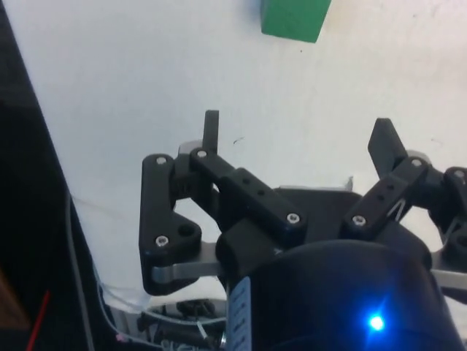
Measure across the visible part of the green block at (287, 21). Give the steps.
Real span ≈ 5.3 cm
Edge pixels: (260, 21), (323, 21)
Apparent span = 323 - 260 = 63 px
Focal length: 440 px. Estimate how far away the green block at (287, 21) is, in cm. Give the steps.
Distance = focal length · real span / apparent span = 440 · 5.3 / 63 = 37.0 cm
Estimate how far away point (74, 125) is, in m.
0.529
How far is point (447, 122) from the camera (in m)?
0.505
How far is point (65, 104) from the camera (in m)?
0.508
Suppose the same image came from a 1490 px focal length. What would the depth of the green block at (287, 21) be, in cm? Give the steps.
Distance = focal length · real span / apparent span = 1490 · 5.3 / 63 = 125.3 cm
